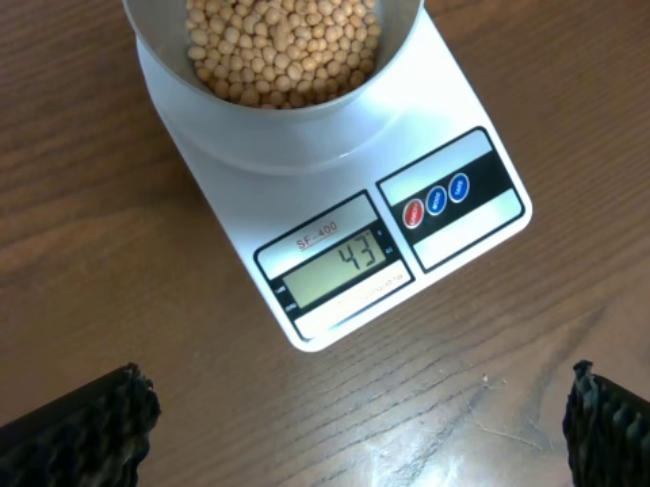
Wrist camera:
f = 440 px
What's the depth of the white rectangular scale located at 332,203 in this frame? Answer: The camera is 9.0 in from the white rectangular scale located at 332,203.
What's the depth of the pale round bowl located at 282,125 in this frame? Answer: The camera is 7.7 in from the pale round bowl located at 282,125.
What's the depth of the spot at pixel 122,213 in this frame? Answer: The camera is 9.9 in from the spot at pixel 122,213.
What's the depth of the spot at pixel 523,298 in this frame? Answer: The camera is 9.7 in from the spot at pixel 523,298.
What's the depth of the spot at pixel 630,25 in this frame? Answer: The camera is 10.2 in from the spot at pixel 630,25.
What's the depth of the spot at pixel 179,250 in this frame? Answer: The camera is 9.8 in from the spot at pixel 179,250.
